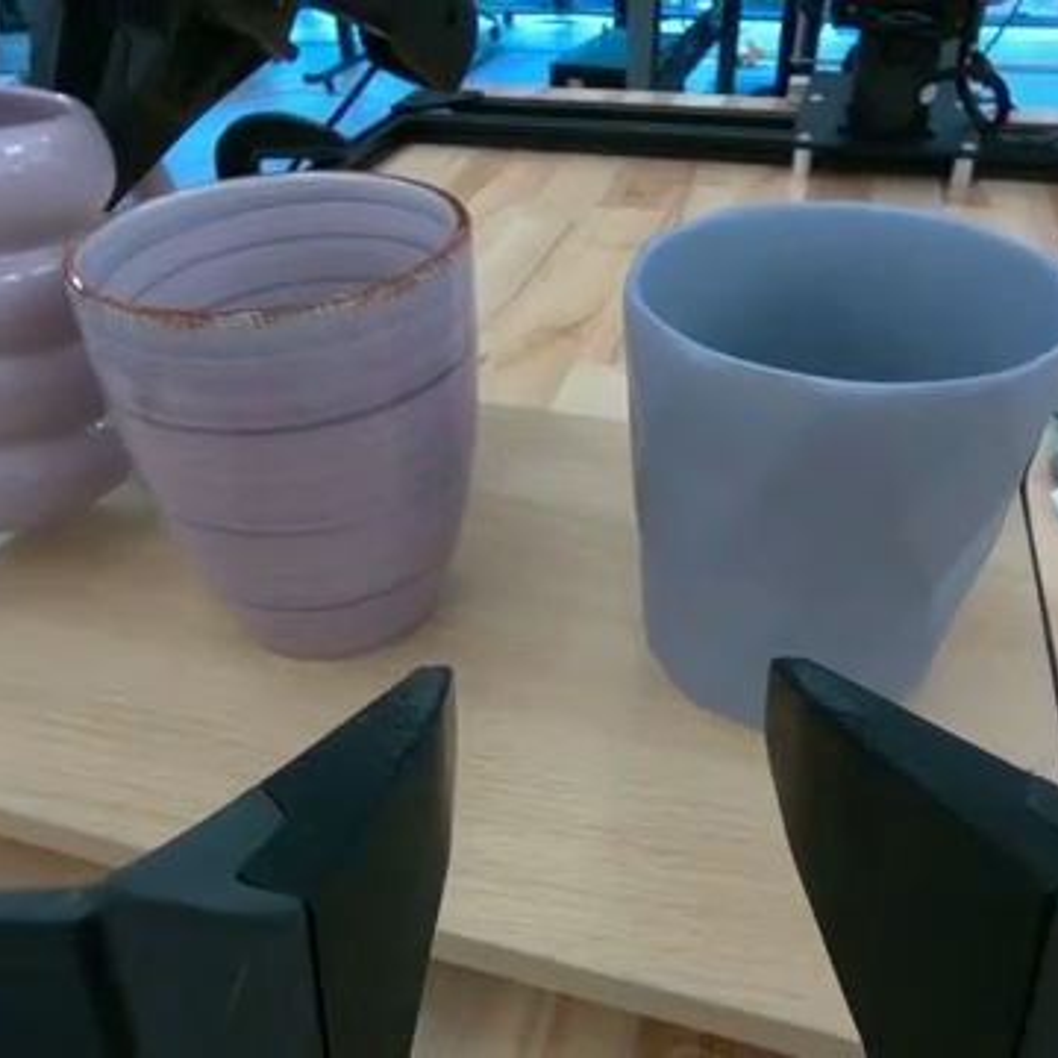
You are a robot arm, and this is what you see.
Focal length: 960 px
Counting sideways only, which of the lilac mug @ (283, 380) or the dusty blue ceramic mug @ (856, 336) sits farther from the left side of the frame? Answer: The dusty blue ceramic mug
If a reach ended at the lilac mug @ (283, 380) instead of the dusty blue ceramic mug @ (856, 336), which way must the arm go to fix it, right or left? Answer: Right
